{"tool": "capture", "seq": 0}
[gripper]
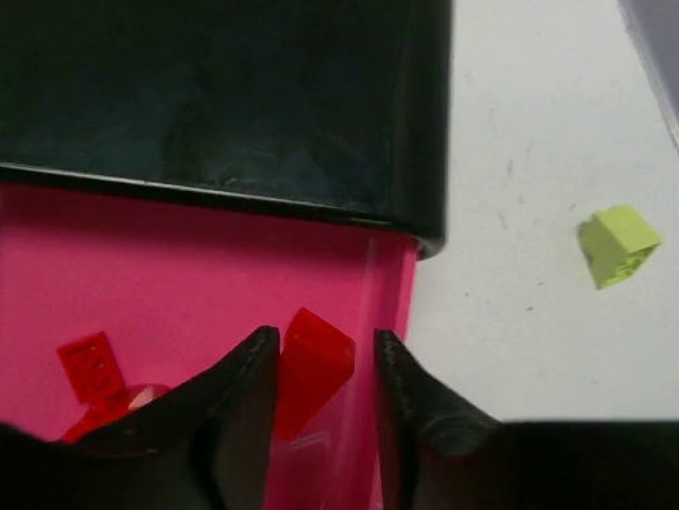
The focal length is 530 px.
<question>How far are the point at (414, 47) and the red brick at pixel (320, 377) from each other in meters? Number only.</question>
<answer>0.130</answer>
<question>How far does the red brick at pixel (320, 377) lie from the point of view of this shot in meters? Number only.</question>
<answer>0.144</answer>
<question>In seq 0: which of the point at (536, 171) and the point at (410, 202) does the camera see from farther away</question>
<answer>point at (536, 171)</answer>
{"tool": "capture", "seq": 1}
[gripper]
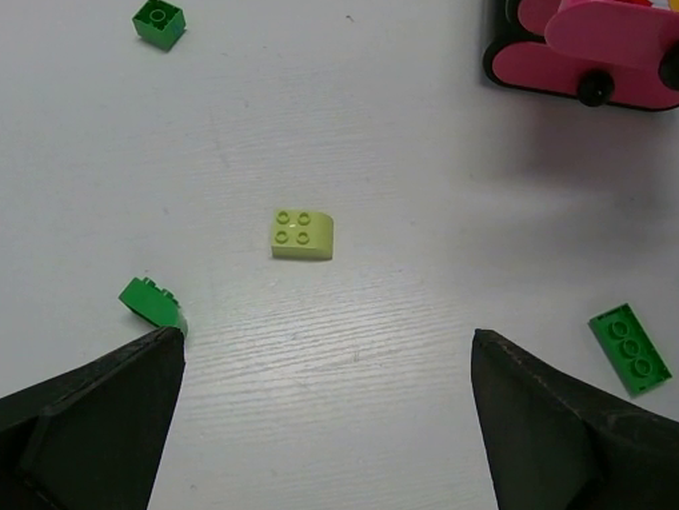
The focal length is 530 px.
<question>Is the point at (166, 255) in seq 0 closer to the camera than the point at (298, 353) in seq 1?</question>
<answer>yes</answer>
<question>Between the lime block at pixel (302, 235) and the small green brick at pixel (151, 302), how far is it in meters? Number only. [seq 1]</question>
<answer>0.119</answer>
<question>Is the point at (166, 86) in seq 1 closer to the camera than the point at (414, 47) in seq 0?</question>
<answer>no</answer>
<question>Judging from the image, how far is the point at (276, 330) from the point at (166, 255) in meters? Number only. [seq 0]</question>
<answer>0.087</answer>
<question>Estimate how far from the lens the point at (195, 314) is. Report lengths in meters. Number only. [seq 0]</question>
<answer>0.217</answer>
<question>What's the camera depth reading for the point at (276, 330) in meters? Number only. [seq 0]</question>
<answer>0.149</answer>
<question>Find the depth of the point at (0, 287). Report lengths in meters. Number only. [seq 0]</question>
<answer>0.200</answer>
